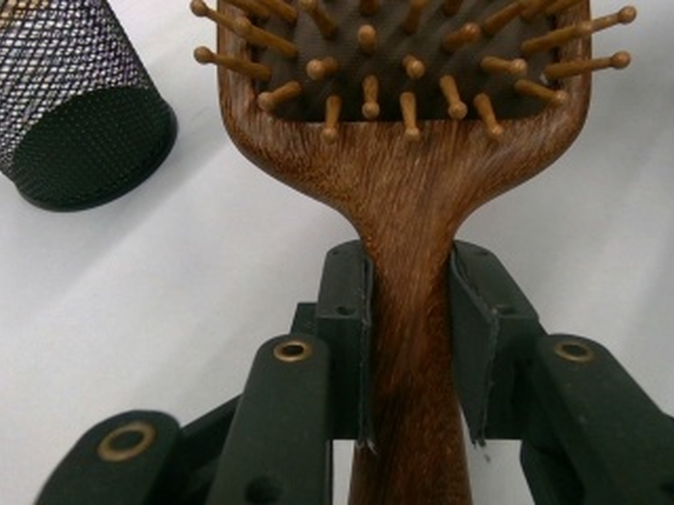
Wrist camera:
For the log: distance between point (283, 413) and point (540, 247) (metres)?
Roughly 0.139 metres
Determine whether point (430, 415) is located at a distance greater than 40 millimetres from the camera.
Yes
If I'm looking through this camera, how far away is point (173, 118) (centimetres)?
Roughly 23.8 centimetres
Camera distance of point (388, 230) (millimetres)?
Roughly 87 millimetres
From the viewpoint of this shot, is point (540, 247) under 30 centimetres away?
Yes
